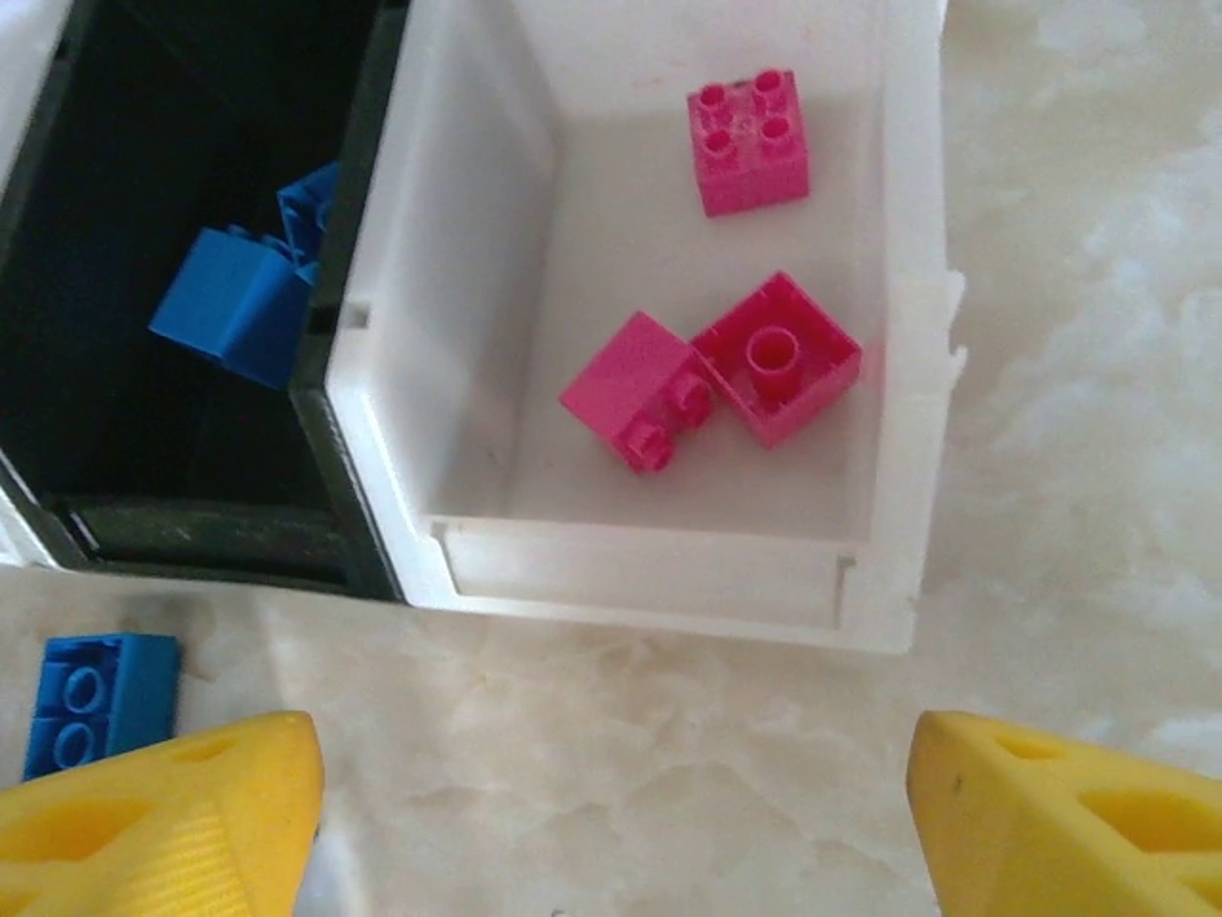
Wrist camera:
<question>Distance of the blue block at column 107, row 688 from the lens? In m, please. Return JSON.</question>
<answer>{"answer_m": 0.223}</answer>
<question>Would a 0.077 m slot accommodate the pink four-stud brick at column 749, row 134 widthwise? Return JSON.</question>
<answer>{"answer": true}</answer>
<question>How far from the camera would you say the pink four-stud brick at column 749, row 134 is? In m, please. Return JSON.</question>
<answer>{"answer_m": 0.216}</answer>
